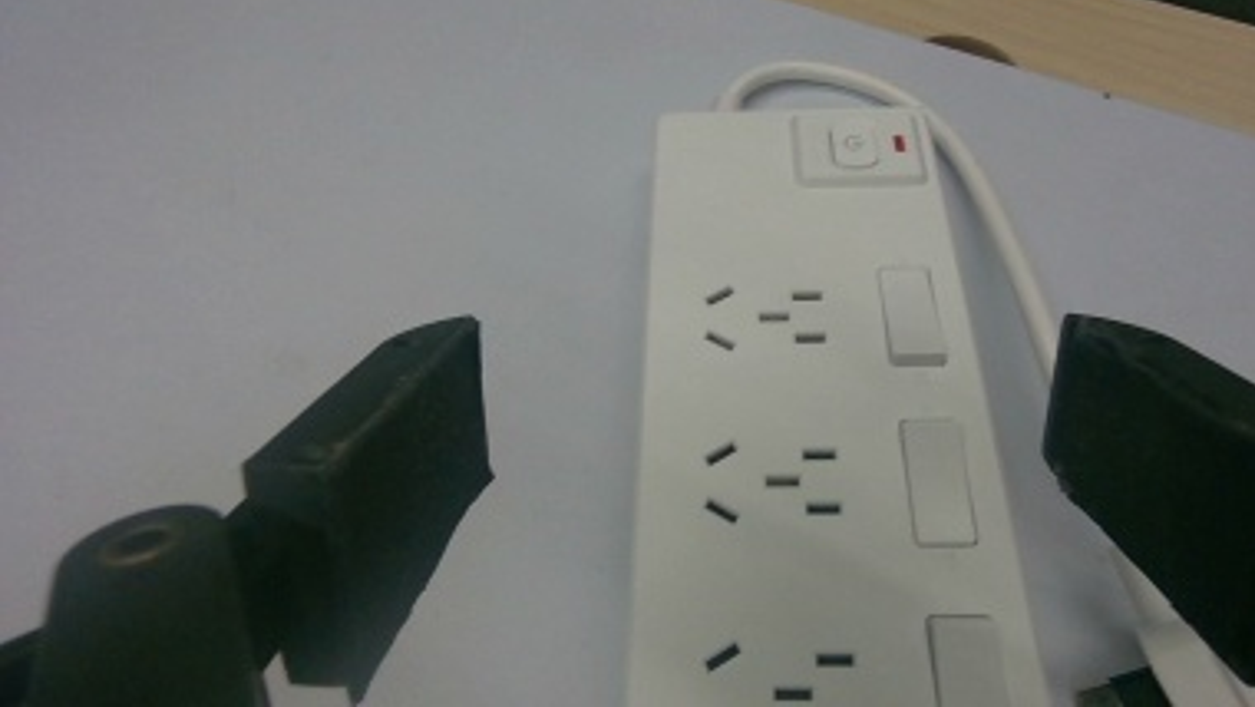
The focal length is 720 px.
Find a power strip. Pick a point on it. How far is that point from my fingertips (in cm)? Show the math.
Where the fingertips would meet: pixel (755, 351), depth ≈ 11.2 cm
Power strip: pixel (830, 593), depth ≈ 15.4 cm
Ahead = object depth − fingertip depth = 15.4 − 11.2 = 4.2 cm
Right of the fingertips ≈ 1.9 cm
Down from the fingertips ≈ 5.4 cm
Distance = √(ahead² + right² + down²) = √(4.2² + 1.9² + 5.4²) = 7.1 cm
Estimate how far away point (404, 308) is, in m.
0.226
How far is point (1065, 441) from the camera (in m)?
0.094
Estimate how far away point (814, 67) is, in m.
0.261
